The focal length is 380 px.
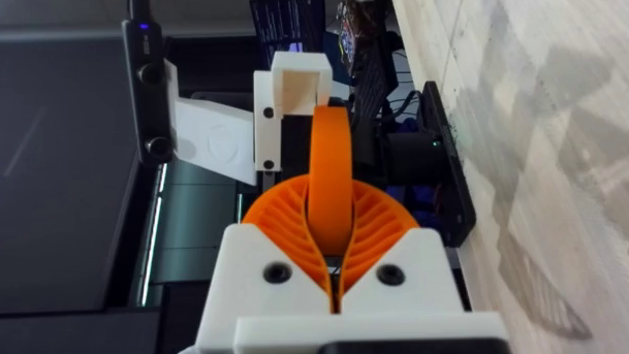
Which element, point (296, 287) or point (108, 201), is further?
point (108, 201)

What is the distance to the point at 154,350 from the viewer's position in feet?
5.836

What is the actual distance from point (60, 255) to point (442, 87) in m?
2.520

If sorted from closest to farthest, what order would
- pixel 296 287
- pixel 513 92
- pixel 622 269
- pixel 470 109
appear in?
pixel 296 287
pixel 622 269
pixel 513 92
pixel 470 109

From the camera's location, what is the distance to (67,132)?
8.771ft

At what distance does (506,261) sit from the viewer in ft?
1.016

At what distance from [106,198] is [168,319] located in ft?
3.513

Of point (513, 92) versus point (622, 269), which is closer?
point (622, 269)

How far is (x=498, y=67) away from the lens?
12.16 inches

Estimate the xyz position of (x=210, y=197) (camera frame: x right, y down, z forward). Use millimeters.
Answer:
(-902, 179, 3298)

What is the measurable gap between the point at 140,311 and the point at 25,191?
3.864ft

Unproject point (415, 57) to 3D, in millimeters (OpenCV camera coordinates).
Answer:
(154, -183, 571)

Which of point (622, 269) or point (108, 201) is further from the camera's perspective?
point (108, 201)

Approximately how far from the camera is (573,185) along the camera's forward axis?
22.2 centimetres

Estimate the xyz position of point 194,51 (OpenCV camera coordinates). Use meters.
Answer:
(-1.039, -1.096, 3.295)

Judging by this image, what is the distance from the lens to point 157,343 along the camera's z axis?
1.737 meters

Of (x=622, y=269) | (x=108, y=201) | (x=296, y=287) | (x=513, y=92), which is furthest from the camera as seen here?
(x=108, y=201)

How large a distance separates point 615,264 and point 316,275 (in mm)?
173

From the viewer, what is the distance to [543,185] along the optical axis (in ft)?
0.827

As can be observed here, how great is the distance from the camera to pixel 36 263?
224.7 centimetres

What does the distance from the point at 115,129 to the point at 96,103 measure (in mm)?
295

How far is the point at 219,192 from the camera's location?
331.8 centimetres

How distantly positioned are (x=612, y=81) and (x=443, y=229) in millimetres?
266
